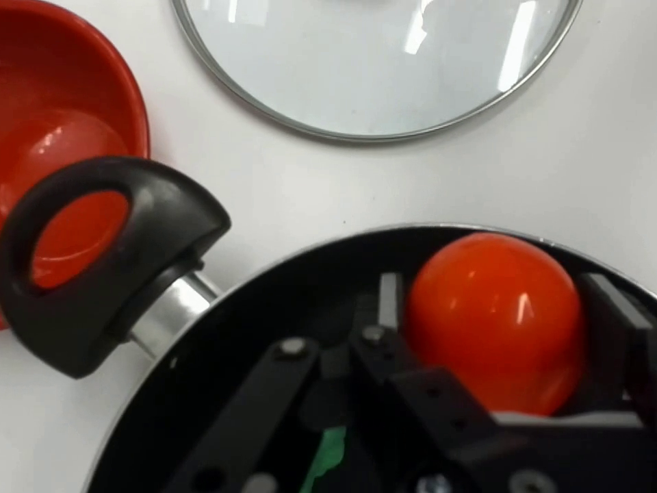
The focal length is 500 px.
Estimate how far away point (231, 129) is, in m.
0.289
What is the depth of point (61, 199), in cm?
17.9
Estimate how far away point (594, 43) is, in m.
0.285
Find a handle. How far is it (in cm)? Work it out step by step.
Pixel: (124, 263)
Edge pixels: (13, 332), (170, 168)
Span in pixels = √((170 − 13)² + (332 − 168)²) = 227 px
Real span ≈ 8.2 cm
Distance = focal length × real span ÷ span in pixels = 500 × 8.2 ÷ 227 = 18.1 cm
